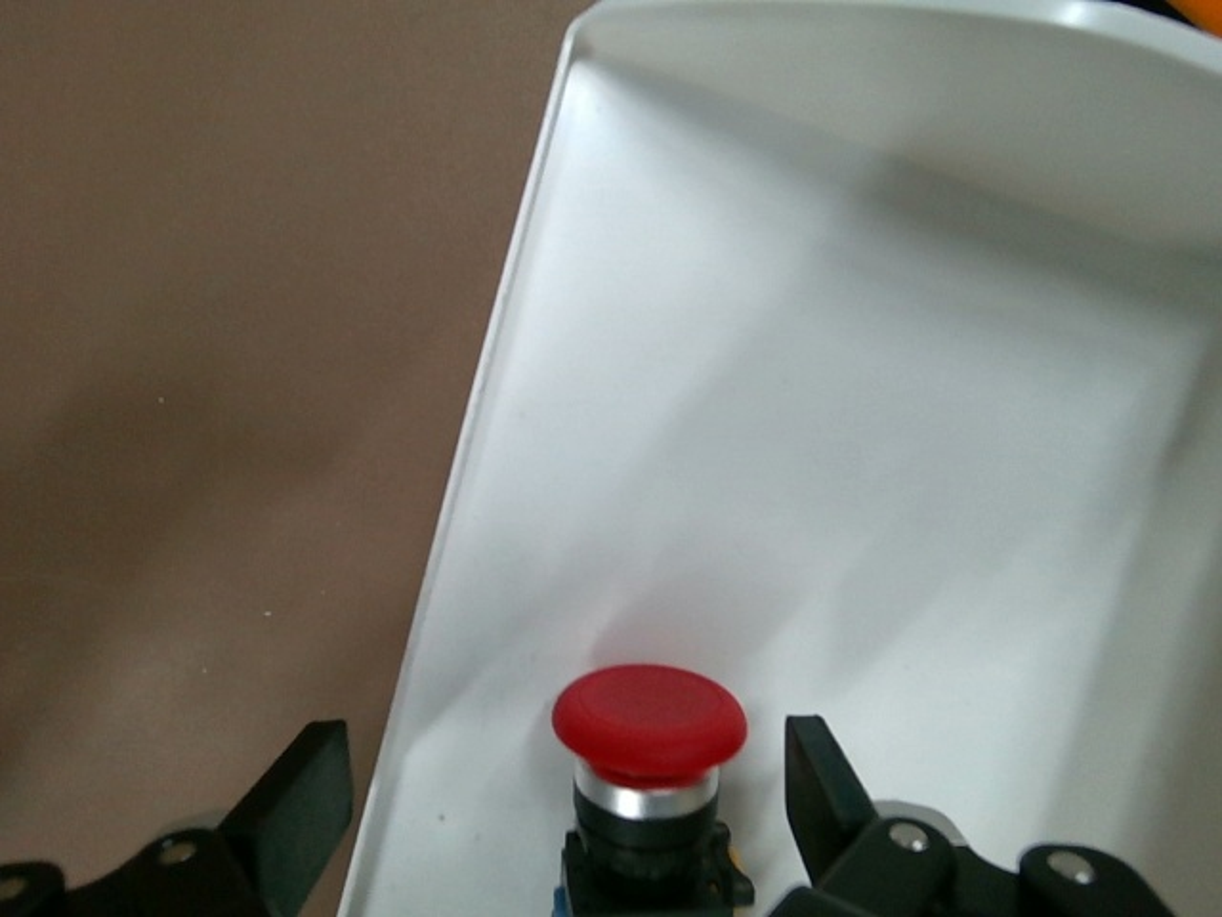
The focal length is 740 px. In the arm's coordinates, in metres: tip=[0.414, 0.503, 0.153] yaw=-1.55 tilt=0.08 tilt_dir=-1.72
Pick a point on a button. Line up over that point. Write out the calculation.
Button: at (650, 736)
Going straight down, the gripper lands at: (566, 730)
Gap right in the picture ≈ 0.014 m
Gap up in the picture ≈ 0.013 m
Picture right, in the arm's axes = (cos(yaw), sin(yaw)) = (cos(-1.55), sin(-1.55)) = (0.021, -1.000)
Picture up, in the arm's axes = (-sin(yaw), cos(yaw)) = (1.000, 0.021)
Move = gap right × picture right + gap up × picture up = 0.014 × (0.021, -1.000) + 0.013 × (1.000, 0.021) = (0.013, -0.014) m
New position = tip + move = (0.414, 0.503) + (0.013, -0.014) = (0.427, 0.489) m
Length of the move = √(0.013² + (-0.014)²) = 0.019 m
Lined up before the move (within 0.02 m)? 0.019 < 0.02, so yes
